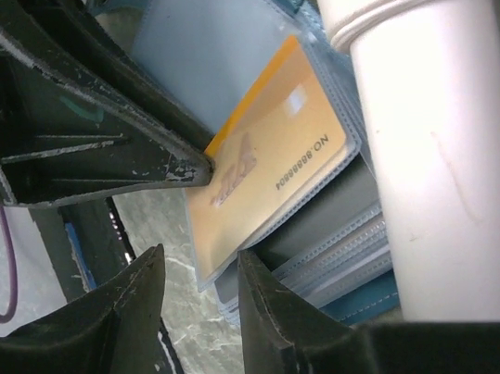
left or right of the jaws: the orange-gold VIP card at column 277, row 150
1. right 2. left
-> 1
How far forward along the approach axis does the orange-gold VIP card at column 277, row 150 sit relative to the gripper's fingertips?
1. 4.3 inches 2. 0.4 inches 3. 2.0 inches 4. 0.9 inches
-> 4
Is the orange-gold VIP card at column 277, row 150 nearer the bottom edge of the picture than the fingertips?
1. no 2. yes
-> 1
